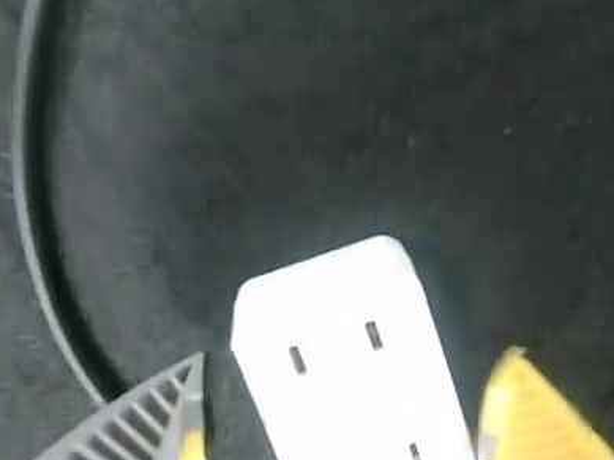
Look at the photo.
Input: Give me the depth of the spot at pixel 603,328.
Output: About 0.129 metres
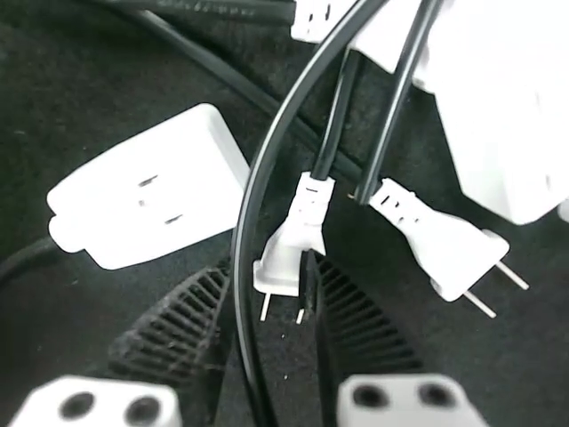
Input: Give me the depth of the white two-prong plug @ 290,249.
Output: About 0.124 metres
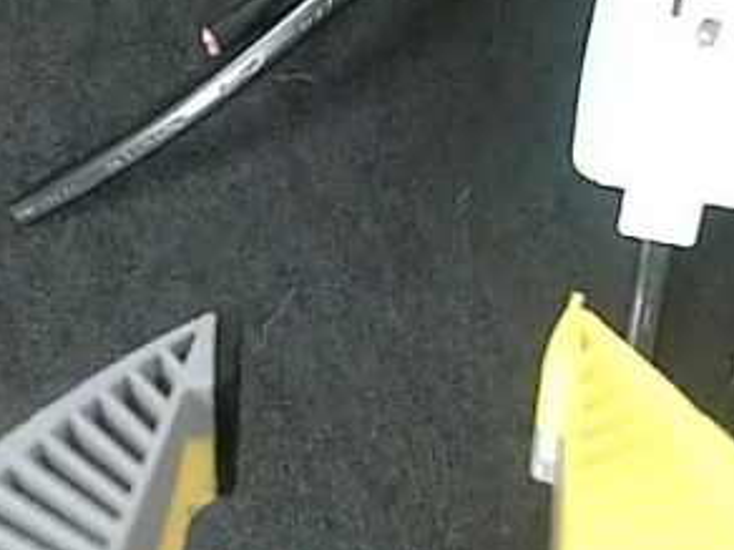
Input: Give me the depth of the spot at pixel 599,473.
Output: About 0.107 metres
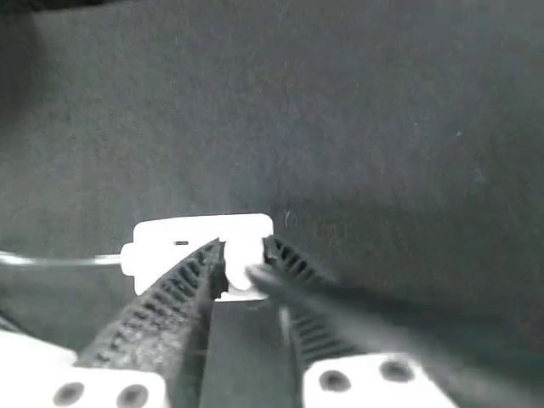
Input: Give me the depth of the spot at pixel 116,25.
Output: About 0.250 metres
